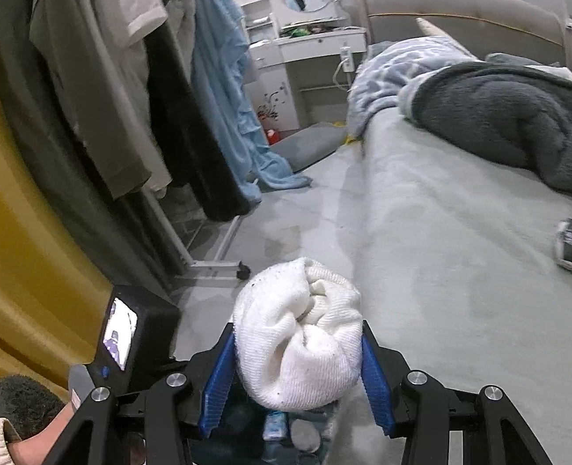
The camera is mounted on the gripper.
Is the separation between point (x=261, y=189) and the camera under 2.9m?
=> Yes.
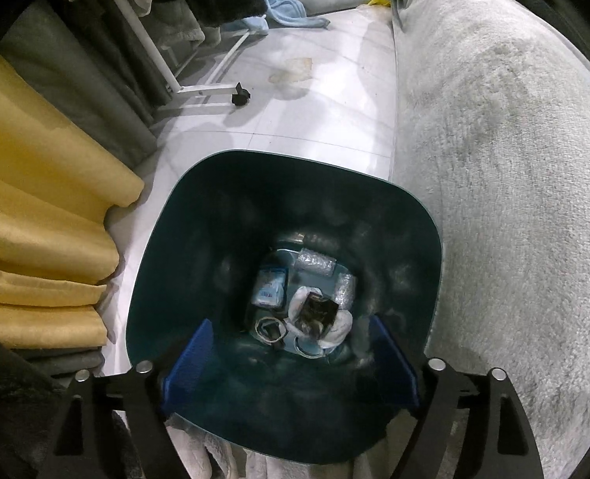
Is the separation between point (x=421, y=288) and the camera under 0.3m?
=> Yes.
